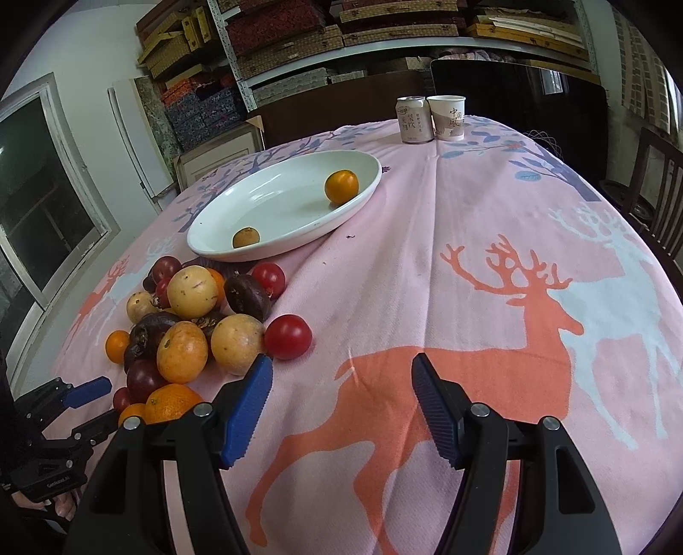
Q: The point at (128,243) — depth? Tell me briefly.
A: Roughly 1.07 m.
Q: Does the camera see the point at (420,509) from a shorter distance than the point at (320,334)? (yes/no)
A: yes
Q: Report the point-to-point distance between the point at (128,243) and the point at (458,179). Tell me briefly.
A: It comes to 1.54 m.
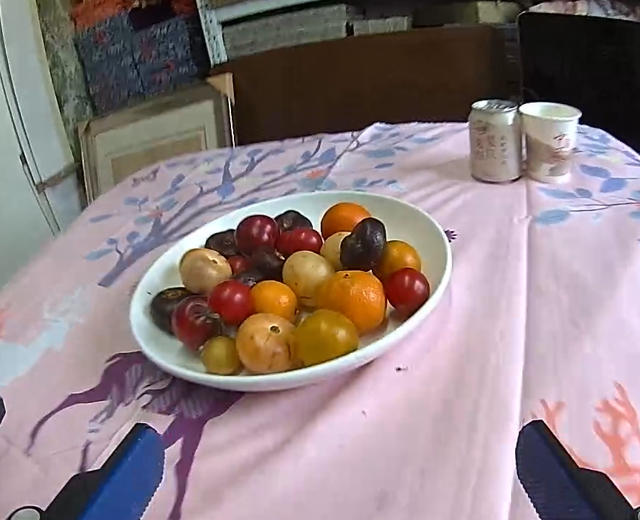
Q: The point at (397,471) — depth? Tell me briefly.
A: Roughly 0.21 m.
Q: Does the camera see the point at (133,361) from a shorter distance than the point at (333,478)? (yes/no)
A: no
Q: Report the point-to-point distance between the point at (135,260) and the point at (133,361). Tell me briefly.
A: It comes to 0.19 m.
